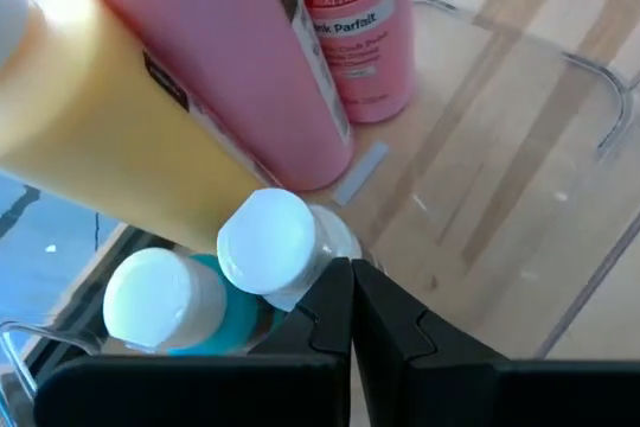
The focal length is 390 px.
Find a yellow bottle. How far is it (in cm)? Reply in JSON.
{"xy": [56, 113], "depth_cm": 7.9}
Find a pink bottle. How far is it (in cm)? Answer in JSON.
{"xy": [237, 48], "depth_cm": 10.3}
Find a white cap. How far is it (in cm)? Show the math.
Position in the image: (164, 303)
Endpoints: (109, 281), (220, 322)
Apparent size = sqrt((220 - 109)^2 + (322 - 281)^2) = 118 px
Actual size: about 3.2 cm
Distance = focal length * actual size / apparent size = 390 * 3.2 / 118 = 10.6 cm
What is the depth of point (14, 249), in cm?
25.2
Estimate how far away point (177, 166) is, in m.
0.113
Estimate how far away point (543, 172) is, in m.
0.179
